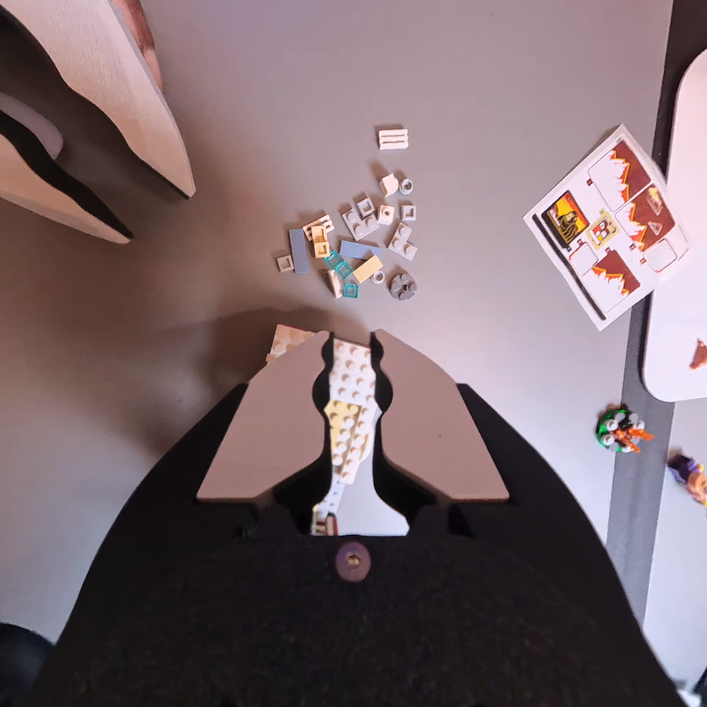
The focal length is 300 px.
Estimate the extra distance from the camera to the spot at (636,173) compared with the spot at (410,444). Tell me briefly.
Estimated 11.0 cm.
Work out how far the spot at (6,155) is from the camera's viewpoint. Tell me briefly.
Somewhere near 9.9 cm.
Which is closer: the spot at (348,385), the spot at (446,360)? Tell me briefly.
It looks like the spot at (348,385) is nearer.
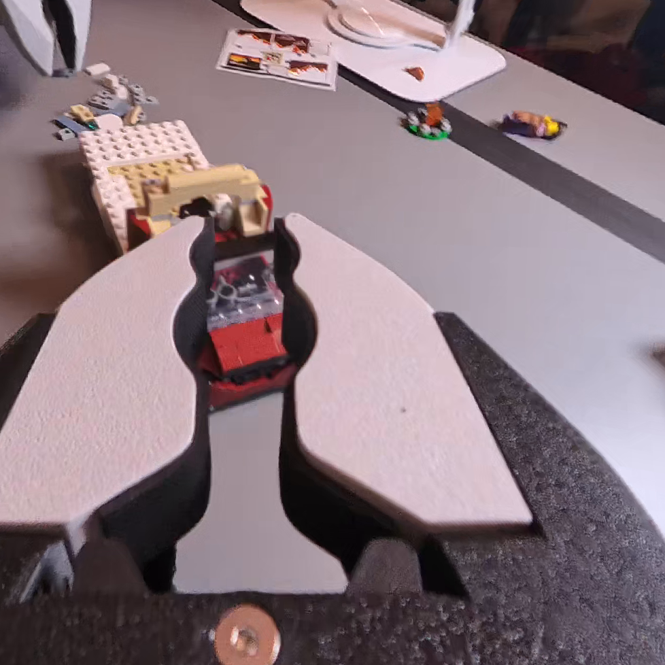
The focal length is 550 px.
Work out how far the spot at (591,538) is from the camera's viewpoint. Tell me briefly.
Somewhere near 7.1 cm.
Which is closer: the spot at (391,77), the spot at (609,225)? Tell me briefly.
It looks like the spot at (609,225) is nearer.
